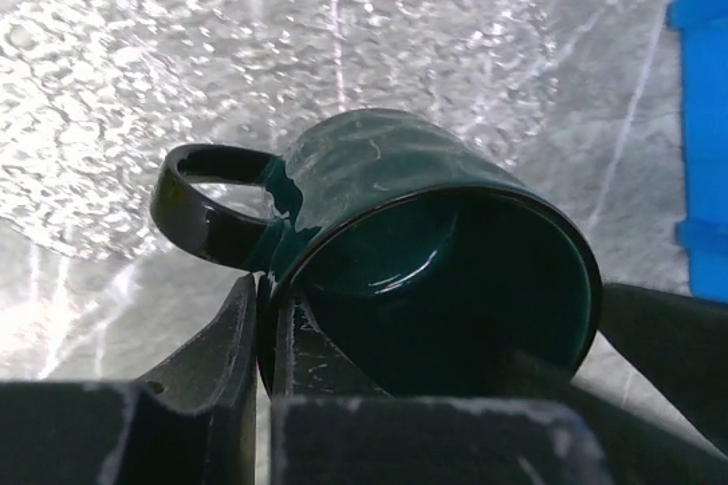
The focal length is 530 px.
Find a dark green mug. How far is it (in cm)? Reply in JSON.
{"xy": [435, 268], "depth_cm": 20.9}
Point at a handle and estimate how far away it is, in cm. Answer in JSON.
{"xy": [201, 227], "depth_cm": 13.3}
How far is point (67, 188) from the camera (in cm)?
23.0
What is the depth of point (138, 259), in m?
0.24
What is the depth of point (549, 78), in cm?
29.2
